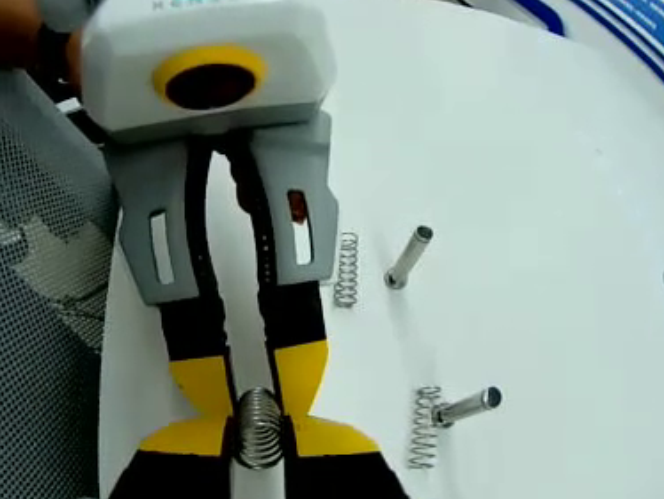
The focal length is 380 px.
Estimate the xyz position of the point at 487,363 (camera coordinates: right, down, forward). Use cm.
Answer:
(11.1, 7.8, 24.0)

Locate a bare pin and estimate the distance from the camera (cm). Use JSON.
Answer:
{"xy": [409, 256], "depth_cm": 23.0}

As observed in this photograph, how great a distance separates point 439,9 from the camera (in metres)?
0.623

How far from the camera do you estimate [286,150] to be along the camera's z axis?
0.131 m

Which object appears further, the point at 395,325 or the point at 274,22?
the point at 395,325

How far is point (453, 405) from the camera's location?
198mm

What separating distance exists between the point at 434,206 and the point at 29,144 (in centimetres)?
31.8

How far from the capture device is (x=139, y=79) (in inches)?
2.87

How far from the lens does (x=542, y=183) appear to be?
35.9 centimetres

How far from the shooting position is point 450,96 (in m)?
0.416

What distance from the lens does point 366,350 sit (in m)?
0.231

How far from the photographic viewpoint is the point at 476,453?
204 millimetres

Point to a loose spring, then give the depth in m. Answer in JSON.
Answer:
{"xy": [347, 267], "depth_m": 0.262}

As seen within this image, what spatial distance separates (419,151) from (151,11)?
313mm

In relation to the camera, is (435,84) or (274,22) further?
(435,84)

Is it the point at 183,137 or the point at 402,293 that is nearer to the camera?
the point at 183,137

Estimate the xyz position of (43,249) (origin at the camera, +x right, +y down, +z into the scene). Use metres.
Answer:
(-0.190, 0.001, 0.197)

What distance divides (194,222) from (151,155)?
0.029 m

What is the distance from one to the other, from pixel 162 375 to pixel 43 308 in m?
0.092
